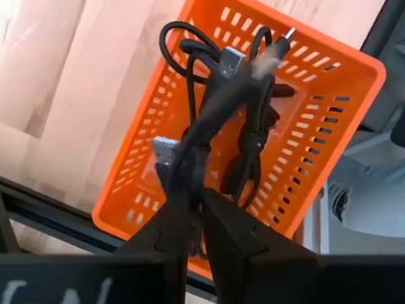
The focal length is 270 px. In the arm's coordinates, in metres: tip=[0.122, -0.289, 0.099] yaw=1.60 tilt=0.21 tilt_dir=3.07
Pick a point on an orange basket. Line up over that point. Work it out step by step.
Orange basket: at (359, 80)
Spot straight below the gripper: (182, 156)
Gap right in the image: about 0.103 m
Gap up in the image: about 0.054 m
Image right, in the arm's axes = (cos(yaw), sin(yaw)) = (cos(1.60), sin(1.60)) = (-0.029, 1.000)
Image up, in the arm's axes = (-sin(yaw), cos(yaw)) = (-1.000, -0.029)
Move = gap right * image right + gap up * image up = 0.103 * (-0.029, 1.000) + 0.054 * (-1.000, -0.029) = (-0.057, 0.101) m
Target = tip + move = (0.122, -0.289) + (-0.057, 0.101) = (0.065, -0.188) m
Length of the move = sqrt((-0.057)^2 + 0.101^2) = 0.116 m
Lined up before moving (within 0.02 m)? 0.116 >= 0.02, so no
